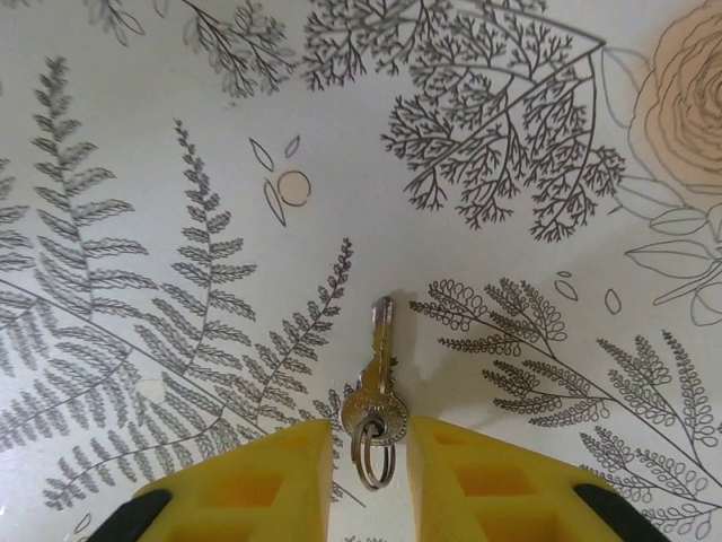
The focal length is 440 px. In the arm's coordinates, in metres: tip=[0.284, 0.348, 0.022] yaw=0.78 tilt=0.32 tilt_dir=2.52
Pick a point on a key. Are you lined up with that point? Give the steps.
Key: at (375, 398)
Where the gripper would land: (370, 426)
Error right in the picture: about 0.001 m
Error up in the picture: about 0.007 m
Picture right, in the arm's axes = (cos(yaw), sin(yaw)) = (cos(0.78), sin(0.78)) = (0.711, 0.703)
Picture up, in the arm's axes = (-sin(yaw), cos(yaw)) = (-0.703, 0.711)
Move = error right * picture right + error up * picture up = 0.001 * (0.711, 0.703) + 0.007 * (-0.703, 0.711) = (-0.004, 0.006) m
Target = tip + move = (0.284, 0.348) + (-0.004, 0.006) = (0.280, 0.354) m
Distance to move = sqrt((-0.004)^2 + 0.006^2) = 0.007 m
Lined up (within 0.02 m)? 0.007 < 0.02, so yes
